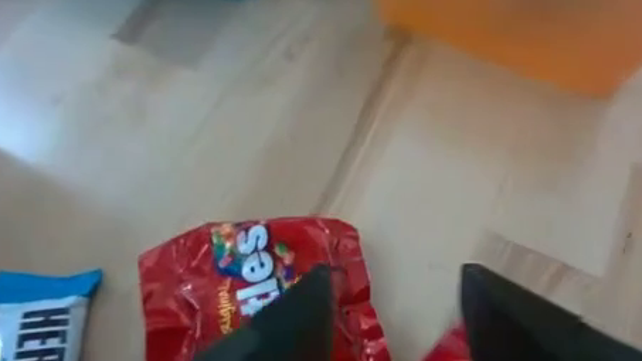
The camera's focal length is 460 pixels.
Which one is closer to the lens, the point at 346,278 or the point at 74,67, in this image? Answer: the point at 346,278
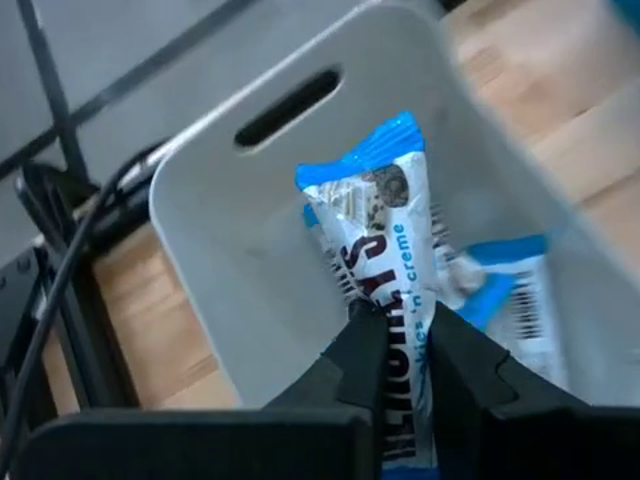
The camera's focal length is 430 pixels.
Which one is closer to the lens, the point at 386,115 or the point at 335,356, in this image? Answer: the point at 335,356
